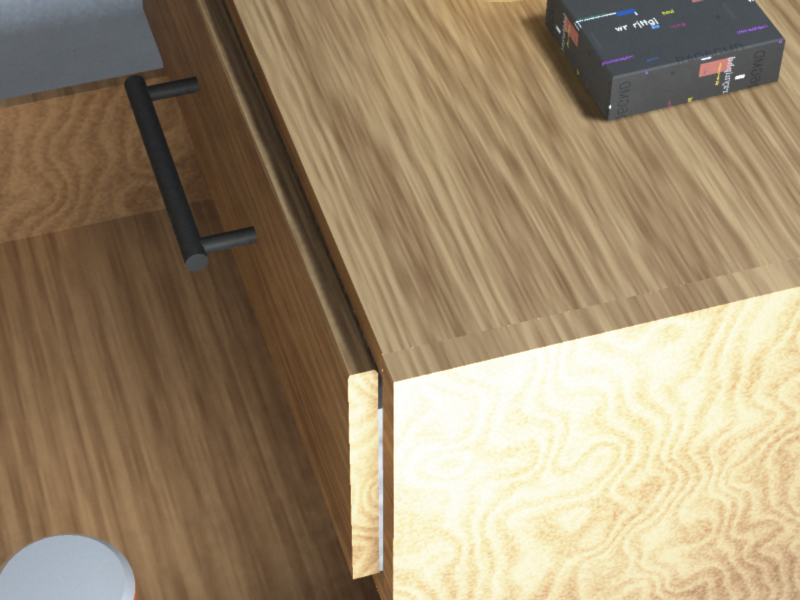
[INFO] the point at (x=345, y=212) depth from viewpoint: 77.9 cm
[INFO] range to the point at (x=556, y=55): 85.0 cm
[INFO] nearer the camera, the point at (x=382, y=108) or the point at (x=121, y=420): the point at (x=382, y=108)
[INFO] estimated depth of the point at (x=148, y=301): 115.7 cm
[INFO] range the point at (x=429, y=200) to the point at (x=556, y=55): 11.0 cm
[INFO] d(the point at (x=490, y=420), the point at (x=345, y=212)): 10.5 cm
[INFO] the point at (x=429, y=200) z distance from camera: 78.4 cm
